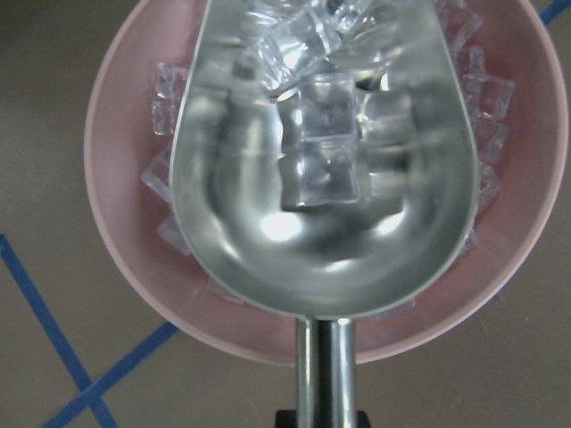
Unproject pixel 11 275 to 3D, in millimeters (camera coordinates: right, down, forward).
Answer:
(-193, 44, 288)

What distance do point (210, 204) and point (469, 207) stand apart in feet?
0.28

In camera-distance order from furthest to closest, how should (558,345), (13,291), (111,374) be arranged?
(13,291) → (111,374) → (558,345)

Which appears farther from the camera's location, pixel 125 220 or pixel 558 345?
pixel 558 345

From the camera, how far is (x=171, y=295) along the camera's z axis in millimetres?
178

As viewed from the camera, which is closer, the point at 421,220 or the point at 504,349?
the point at 421,220

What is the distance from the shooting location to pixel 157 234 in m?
0.21

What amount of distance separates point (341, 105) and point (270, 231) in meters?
0.06

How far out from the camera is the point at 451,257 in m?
0.13

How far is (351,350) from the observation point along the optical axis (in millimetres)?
122

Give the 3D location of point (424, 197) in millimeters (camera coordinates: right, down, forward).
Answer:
(47, -5, 141)

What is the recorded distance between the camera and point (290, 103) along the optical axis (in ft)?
0.52

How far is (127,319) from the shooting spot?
0.27 metres

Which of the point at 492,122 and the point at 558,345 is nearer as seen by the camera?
the point at 492,122

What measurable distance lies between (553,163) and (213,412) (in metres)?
0.22

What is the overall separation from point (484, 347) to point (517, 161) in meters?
0.11

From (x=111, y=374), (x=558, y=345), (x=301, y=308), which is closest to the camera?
(x=301, y=308)

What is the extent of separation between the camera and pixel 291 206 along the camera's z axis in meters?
0.15

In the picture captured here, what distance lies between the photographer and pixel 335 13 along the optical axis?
0.537 ft

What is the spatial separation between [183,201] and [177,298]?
0.06 metres

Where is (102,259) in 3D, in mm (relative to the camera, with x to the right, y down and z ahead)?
(-125, 31, 280)

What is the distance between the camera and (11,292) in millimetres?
286

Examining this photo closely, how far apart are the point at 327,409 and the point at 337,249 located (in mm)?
50
